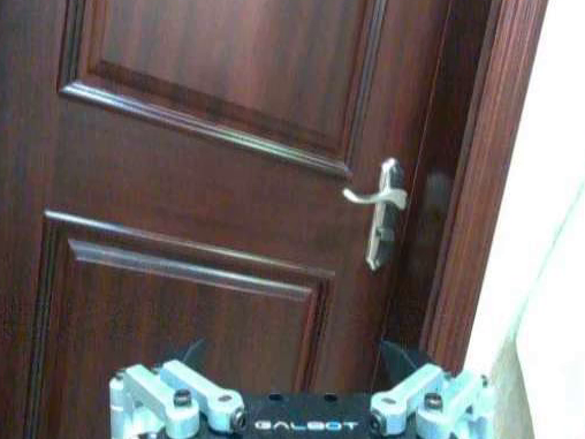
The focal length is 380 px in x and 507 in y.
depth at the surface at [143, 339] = 55.7 centimeters
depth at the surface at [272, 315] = 61.2 centimeters
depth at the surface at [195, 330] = 57.7 centimeters
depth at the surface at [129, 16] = 49.4 centimeters
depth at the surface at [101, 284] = 52.8 centimeters
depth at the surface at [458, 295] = 58.4 centimeters
